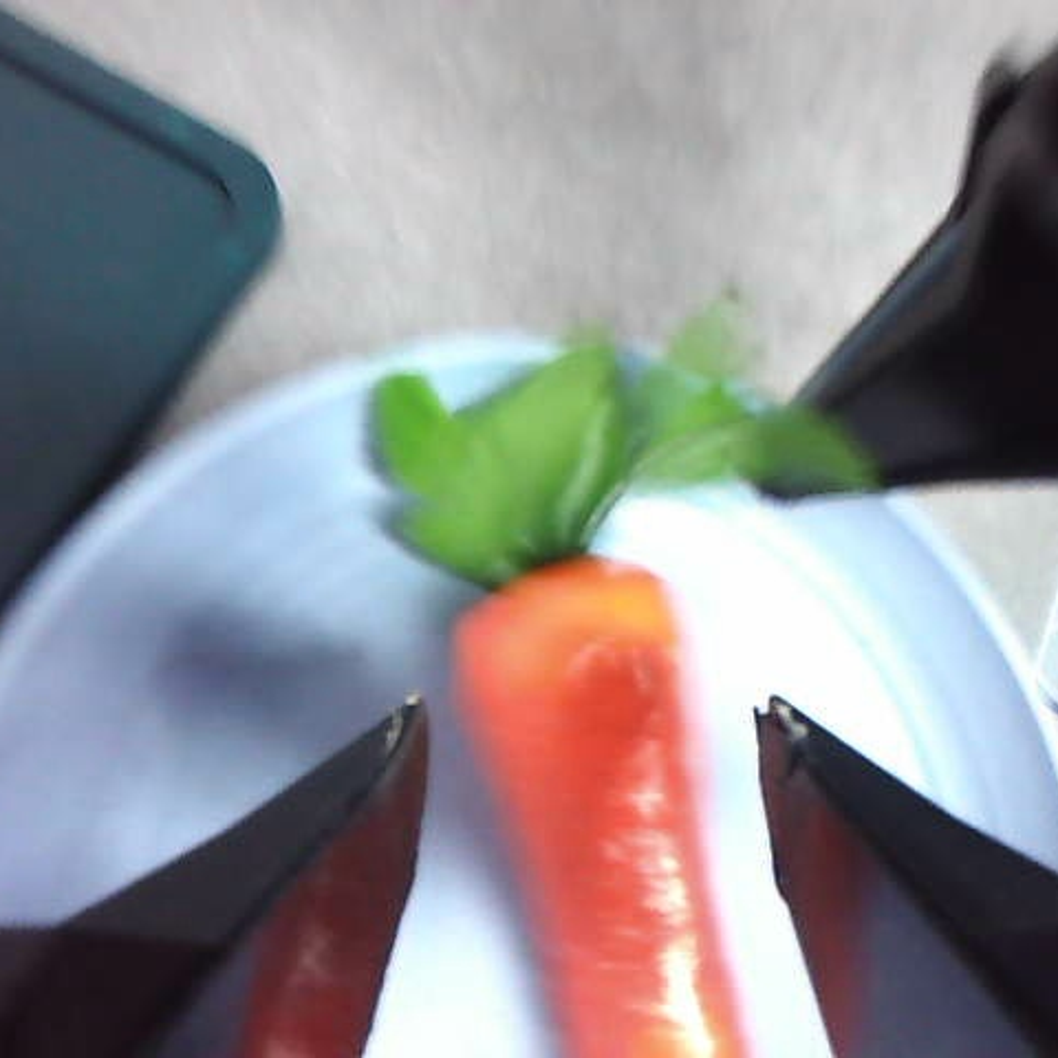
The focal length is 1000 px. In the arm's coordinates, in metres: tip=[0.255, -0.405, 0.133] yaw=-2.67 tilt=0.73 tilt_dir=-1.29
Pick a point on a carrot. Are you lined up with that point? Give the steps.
Carrot: pixel (591, 818)
Going straight down, the gripper lands at: (517, 807)
Error right in the picture ≈ -0.003 m
Error up in the picture ≈ -0.012 m
Picture right, in the arm's axes = (cos(yaw), sin(yaw)) = (cos(-2.67), sin(-2.67)) = (-0.891, -0.454)
Picture up, in the arm's axes = (-sin(yaw), cos(yaw)) = (0.454, -0.891)
Move = error right · picture right + error up · picture up = -0.003 · (-0.891, -0.454) + (-0.012) · (0.454, -0.891) = (-0.003, 0.012) m
Target = tip + move = (0.255, -0.405) + (-0.003, 0.012) = (0.252, -0.393) m
Distance to move = √((-0.003)² + 0.012²) = 0.012 m
Lined up (within 0.02 m)? 0.012 < 0.02, so yes
